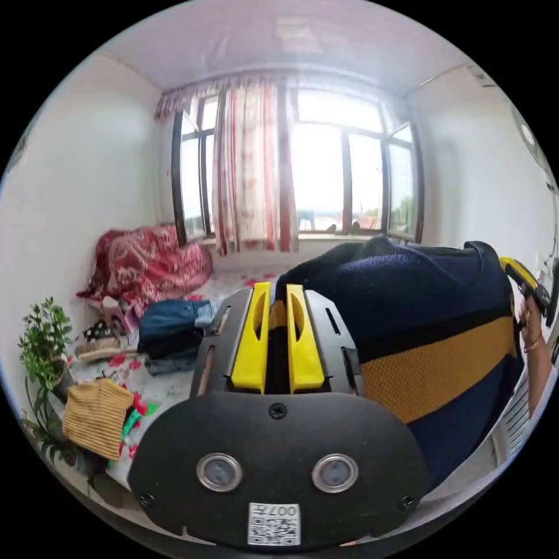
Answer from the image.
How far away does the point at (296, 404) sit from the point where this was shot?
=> It's 1.9 in away.
